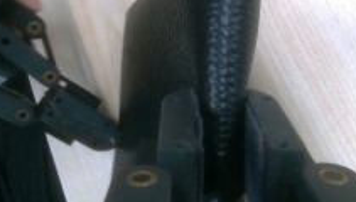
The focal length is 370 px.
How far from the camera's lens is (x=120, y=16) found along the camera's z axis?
8.06 inches

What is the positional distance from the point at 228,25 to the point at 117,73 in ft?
0.417

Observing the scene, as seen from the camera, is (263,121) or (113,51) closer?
(263,121)

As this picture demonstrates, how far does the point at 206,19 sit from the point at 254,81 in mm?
90

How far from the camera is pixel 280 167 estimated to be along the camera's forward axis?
7.4 cm

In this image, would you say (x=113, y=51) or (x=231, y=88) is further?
(x=113, y=51)

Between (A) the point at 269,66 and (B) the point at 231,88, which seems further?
(A) the point at 269,66

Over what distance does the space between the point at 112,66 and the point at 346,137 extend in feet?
0.408

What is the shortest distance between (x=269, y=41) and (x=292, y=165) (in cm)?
10.7

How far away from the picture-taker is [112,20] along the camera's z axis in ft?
0.678

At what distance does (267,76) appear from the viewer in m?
0.169

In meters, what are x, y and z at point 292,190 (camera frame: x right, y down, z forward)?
(0.023, 0.018, 0.074)

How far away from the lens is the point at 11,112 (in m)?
0.163

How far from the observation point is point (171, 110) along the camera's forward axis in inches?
3.56

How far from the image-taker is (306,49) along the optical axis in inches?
6.44

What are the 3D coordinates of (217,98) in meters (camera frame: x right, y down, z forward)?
(0.009, -0.001, 0.088)

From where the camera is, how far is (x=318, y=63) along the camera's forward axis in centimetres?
16.1

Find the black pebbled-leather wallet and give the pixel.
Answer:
(198, 52)
